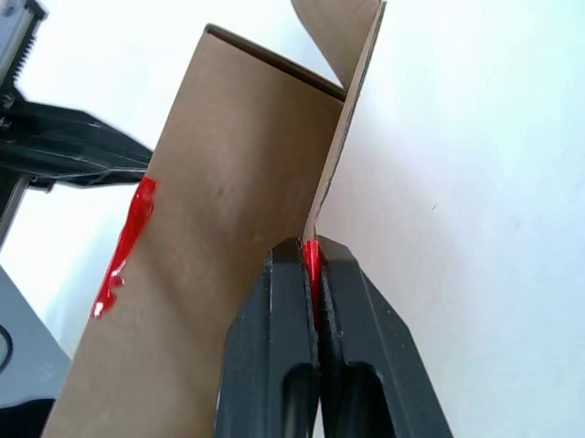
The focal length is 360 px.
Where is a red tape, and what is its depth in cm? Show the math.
Position in the image: (141, 205)
Opposite edges: (101, 317), (152, 179)
Size in the image = sqrt((152 - 101)**2 + (317 - 179)**2) = 147 px
True size ~ 4.7 cm
Depth = focal length * true size / size in the image = 360 * 4.7 / 147 = 11.5 cm
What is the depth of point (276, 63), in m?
0.128
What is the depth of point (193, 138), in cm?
12.3
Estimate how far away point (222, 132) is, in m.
0.124
